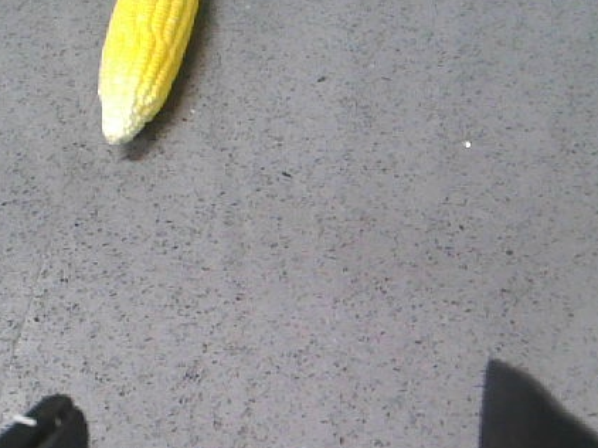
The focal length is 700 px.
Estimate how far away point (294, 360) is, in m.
0.31
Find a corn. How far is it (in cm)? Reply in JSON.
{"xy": [155, 10], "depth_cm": 42.8}
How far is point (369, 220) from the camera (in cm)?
36.6
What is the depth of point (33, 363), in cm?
31.9
